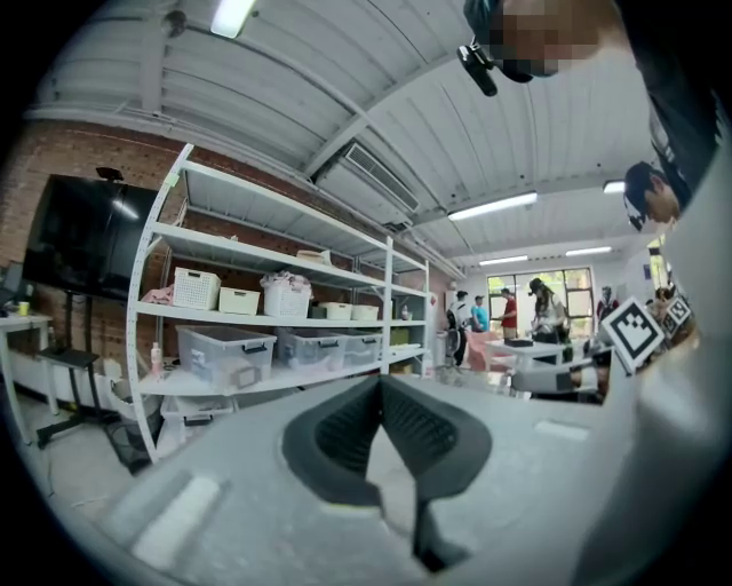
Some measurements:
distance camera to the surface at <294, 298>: 112 centimeters
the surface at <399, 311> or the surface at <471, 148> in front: the surface at <471, 148>
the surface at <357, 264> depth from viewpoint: 233 centimeters
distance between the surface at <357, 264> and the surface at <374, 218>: 84 centimeters
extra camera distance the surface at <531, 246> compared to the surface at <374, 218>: 54 centimeters
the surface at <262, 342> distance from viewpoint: 90 centimeters
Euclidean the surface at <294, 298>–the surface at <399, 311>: 203 centimeters
